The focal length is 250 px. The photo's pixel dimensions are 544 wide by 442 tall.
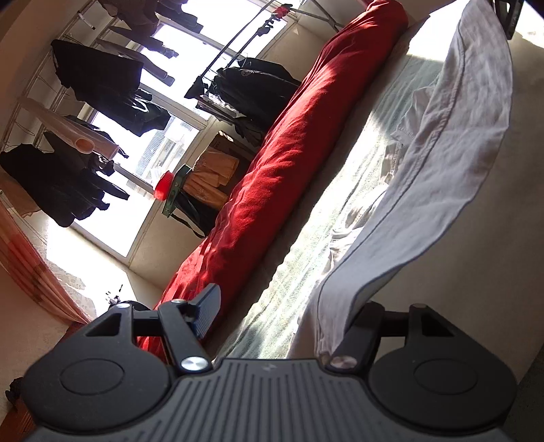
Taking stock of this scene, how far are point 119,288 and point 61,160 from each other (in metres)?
1.181

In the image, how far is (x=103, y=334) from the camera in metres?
0.070

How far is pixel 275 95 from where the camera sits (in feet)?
4.409

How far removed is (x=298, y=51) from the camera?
2101 millimetres

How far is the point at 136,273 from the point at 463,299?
104.96 inches

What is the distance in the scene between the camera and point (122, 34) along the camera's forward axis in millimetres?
1339

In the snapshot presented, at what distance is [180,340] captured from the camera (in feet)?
0.229

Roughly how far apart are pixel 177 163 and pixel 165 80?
2.610 feet

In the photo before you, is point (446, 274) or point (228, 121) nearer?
point (446, 274)

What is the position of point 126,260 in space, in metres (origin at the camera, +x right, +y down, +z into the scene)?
(-1.439, 0.315, 2.276)

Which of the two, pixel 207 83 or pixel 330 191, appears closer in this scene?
pixel 330 191

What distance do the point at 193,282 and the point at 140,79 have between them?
1422 mm

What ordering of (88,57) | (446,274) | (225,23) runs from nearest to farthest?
(446,274)
(88,57)
(225,23)

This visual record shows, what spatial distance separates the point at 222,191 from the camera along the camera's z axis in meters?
1.694

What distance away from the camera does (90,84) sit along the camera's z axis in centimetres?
124.2

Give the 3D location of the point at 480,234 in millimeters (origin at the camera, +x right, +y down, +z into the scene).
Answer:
(151, 4, 134)

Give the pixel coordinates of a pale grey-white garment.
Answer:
(452,163)

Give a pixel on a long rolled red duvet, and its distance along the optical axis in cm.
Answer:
[289, 149], 57.4 cm

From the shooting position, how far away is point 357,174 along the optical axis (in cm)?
39.4

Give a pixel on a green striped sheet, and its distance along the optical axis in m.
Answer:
(306, 245), 0.434 m
